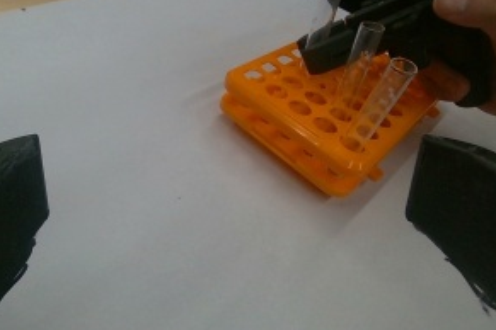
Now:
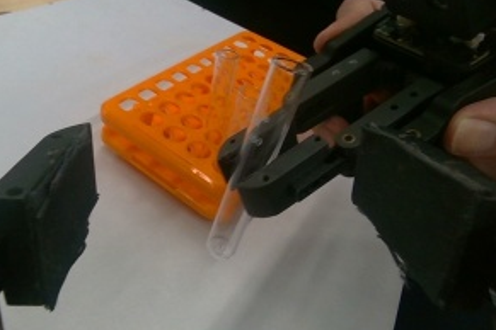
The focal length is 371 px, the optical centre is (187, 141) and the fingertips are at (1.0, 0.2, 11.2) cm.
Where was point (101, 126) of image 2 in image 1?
[222, 94]
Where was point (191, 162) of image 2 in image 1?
[318, 135]
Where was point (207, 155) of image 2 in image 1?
[334, 130]
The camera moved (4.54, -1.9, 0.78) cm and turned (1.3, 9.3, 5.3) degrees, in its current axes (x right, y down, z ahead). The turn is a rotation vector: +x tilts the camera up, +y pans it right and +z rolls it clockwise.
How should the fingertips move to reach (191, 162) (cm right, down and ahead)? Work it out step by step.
Same point in image 1: (318, 135)
Lens distortion: small
Corrected for the turn = (318, 135) rotated by (-1.3, -9.3, -5.3) degrees = (253, 135)
Shift in x = 253 − 191 = 62 px
Pixels from centre = 253 − 187 = 66 px
Depth = (focal length × move right − pixels from centre × move ahead) / shift = (371 × 4.54 − 66 × 0.78) / 62 = (1684.34 − 51.48) / 62 = 1632.86 / 62 = 26.3 cm
Right of the camera = (x − centre x) × depth / focal length = (191 − 187) × 26.3 / 371 = 0.3 cm
Down from the camera = (y − centre y) × depth / focal length = (162 − 141) × 26.3 / 371 = 1.5 cm
Offset = (right, down, depth) − fingertips = (0.3, 1.5, 26.3) − (1.0, 0.2, 11.2) = (-0.7, 1.3, 15.1) cm
Would the fingertips close on that exact spot? no
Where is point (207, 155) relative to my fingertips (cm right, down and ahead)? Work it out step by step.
Same point in image 1: (334, 130)
Lens distortion: small
Corrected for the turn = (334, 130) rotated by (-1.3, -9.3, -5.3) degrees = (267, 129)
Shift in x = 267 − 207 = 60 px
Pixels from centre = 267 − 187 = 80 px
Depth = (focal length × move right − pixels from centre × move ahead) / shift = (371 × 4.54 − 80 × 0.78) / 60 = (1684.34 − 62.4) / 60 = 1621.94 / 60 = 27.0 cm
Right of the camera = (x − centre x) × depth / focal length = (207 − 187) × 27.0 / 371 = 1.5 cm
Down from the camera = (y − centre y) × depth / focal length = (155 − 141) × 27.0 / 371 = 1.0 cm
Offset = (right, down, depth) − fingertips = (1.5, 1.0, 27.0) − (1.0, 0.2, 11.2) = (0.5, 0.8, 15.8) cm
Would the fingertips close on that exact spot? no
